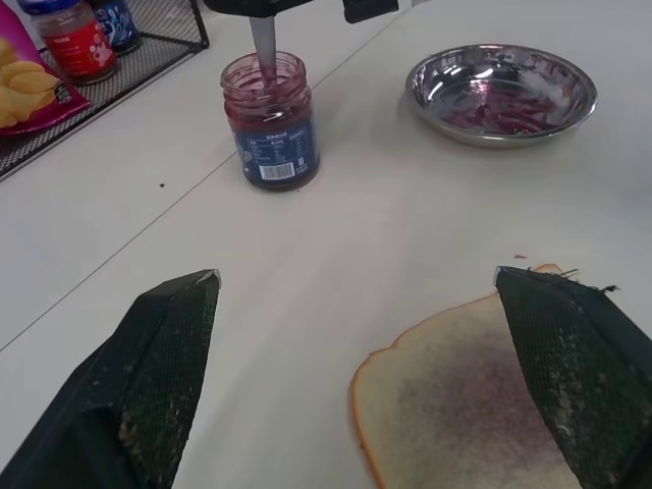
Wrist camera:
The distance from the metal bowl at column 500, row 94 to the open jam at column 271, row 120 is 0.21 metres.
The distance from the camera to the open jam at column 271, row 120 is 0.24 metres.
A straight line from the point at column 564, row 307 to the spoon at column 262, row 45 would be 0.22 metres long.
